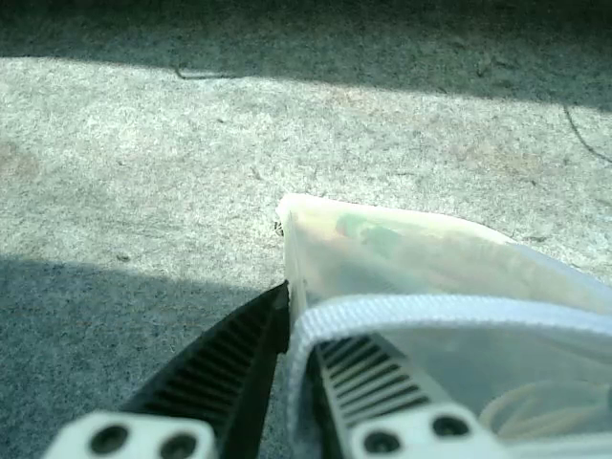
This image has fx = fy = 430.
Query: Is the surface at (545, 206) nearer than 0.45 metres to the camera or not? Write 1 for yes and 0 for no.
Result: 1
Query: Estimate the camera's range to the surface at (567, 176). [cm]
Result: 31 centimetres.
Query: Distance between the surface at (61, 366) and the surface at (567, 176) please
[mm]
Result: 365 millimetres.
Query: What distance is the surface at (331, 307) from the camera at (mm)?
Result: 109 millimetres.
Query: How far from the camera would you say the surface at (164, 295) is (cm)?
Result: 29 centimetres.
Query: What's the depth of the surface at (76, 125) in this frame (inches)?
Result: 13 inches.
